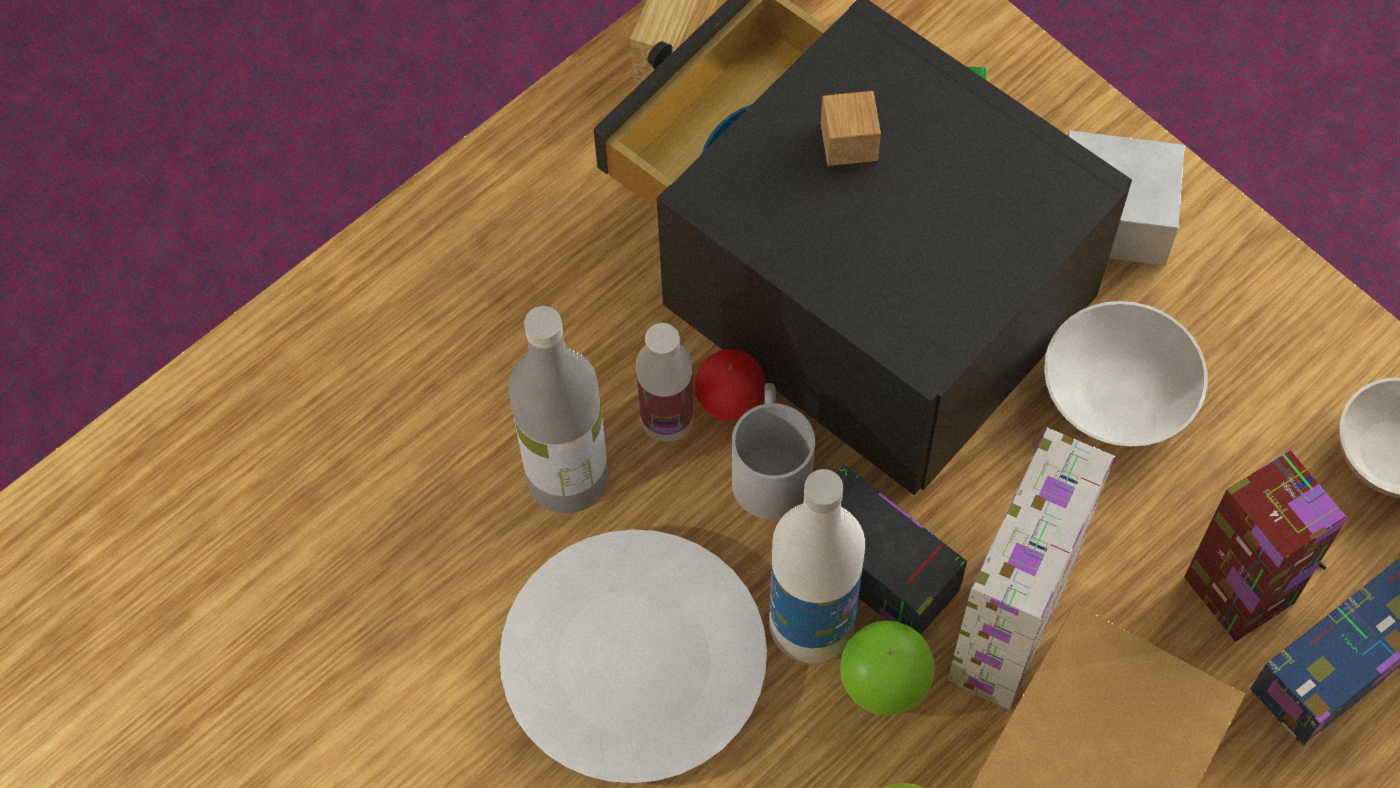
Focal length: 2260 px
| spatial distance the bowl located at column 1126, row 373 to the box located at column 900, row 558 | 0.32 metres |
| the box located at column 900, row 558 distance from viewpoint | 1.97 metres |
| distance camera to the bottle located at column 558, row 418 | 1.90 metres |
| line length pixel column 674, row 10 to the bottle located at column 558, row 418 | 0.52 metres |
